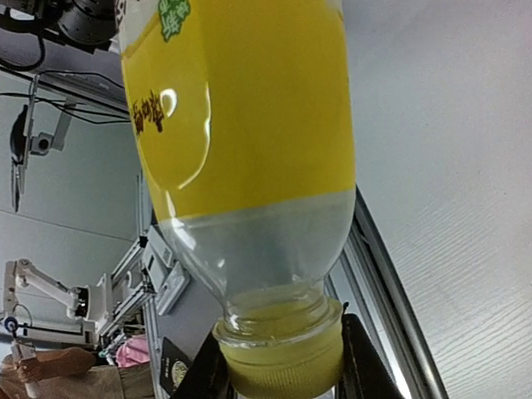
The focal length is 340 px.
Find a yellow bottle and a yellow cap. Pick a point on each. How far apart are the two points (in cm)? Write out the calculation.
Yellow bottle: pixel (231, 19), depth: about 5.7 cm
Yellow cap: pixel (299, 368), depth: about 6.6 cm
Gap across the image: about 7.2 cm
Depth gap = 6.6 - 5.7 = 0.9 cm
Distance = sqrt(gap across the image^2 + depth gap^2) = sqrt(7.2^2 + 0.9^2) = 7.3 cm
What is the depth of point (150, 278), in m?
0.67
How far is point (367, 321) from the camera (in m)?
0.31
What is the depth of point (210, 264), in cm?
6.7
